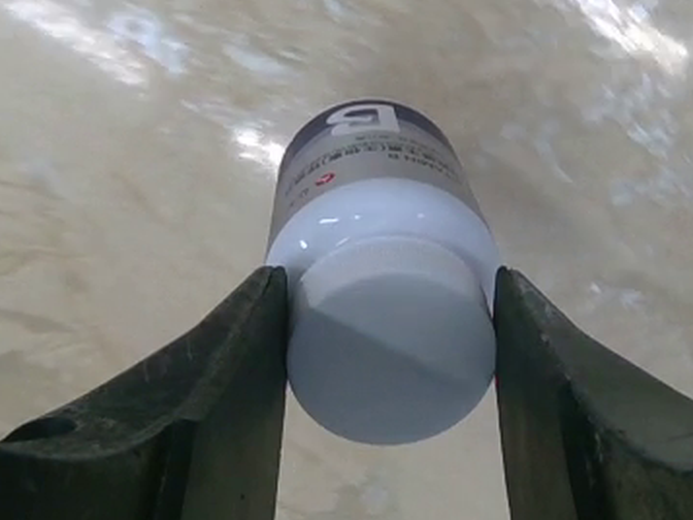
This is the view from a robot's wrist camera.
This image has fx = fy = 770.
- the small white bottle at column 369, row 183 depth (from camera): 14.9 centimeters
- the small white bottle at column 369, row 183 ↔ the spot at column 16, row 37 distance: 17.6 centimeters
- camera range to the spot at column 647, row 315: 26.2 centimeters
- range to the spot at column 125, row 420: 8.1 centimeters
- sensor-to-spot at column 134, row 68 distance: 26.2 centimeters
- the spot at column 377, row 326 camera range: 13.6 centimeters
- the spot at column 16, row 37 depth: 26.4 centimeters
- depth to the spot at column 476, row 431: 28.7 centimeters
